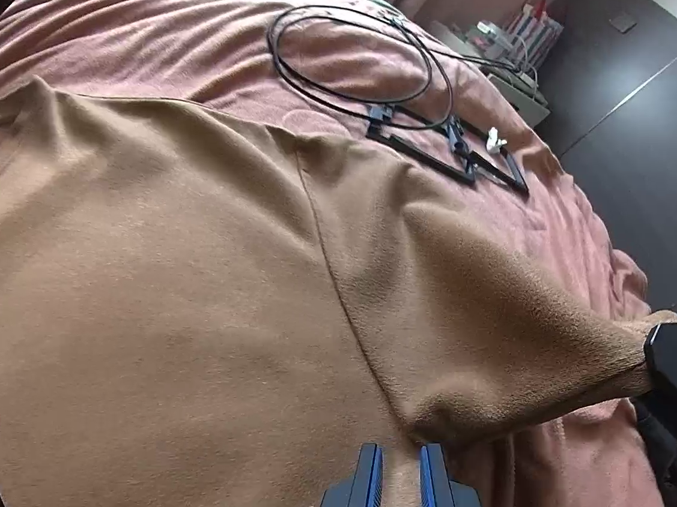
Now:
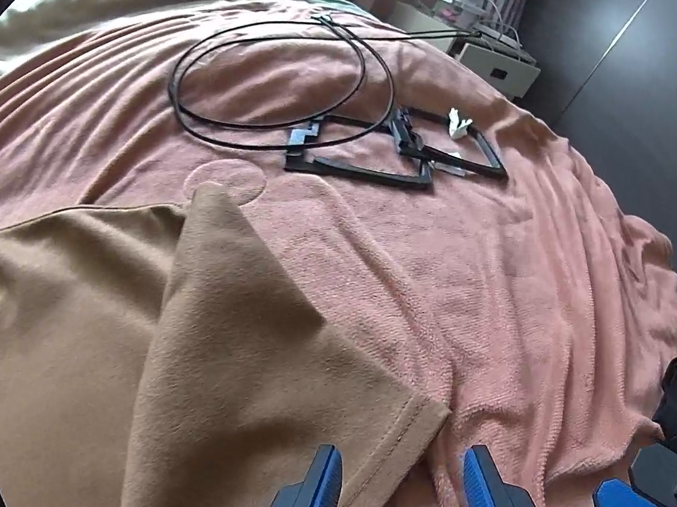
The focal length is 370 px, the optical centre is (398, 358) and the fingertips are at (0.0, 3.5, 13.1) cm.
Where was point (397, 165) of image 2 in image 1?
[450, 160]
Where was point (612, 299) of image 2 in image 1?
[602, 304]
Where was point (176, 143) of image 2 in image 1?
[272, 85]
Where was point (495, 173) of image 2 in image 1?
[520, 187]
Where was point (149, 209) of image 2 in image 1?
[264, 126]
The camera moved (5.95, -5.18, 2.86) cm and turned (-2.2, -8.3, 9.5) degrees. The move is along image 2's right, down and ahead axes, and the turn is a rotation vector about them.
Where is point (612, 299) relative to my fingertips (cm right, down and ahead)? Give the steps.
Match in image 1: (602, 304)
Lens distortion: too large to triangulate
Depth ≈ 25.2 cm
Right of the camera ≈ 16.7 cm
Down from the camera ≈ -4.6 cm
Offset = (right, down, depth) - fingertips = (16.7, -4.6, 25.2) - (0.0, 3.5, 13.1) = (16.7, -8.1, 12.1) cm
Between the fingers? no
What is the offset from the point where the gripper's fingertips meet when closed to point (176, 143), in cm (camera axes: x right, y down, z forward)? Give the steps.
Match in image 1: (272, 85)
Lens distortion: too large to triangulate
Depth ≈ 20.0 cm
Right of the camera ≈ -16.1 cm
Down from the camera ≈ -15.7 cm
Offset = (right, down, depth) - fingertips = (-16.1, -15.7, 20.0) - (0.0, 3.5, 13.1) = (-16.1, -19.2, 6.9) cm
Between the fingers? no
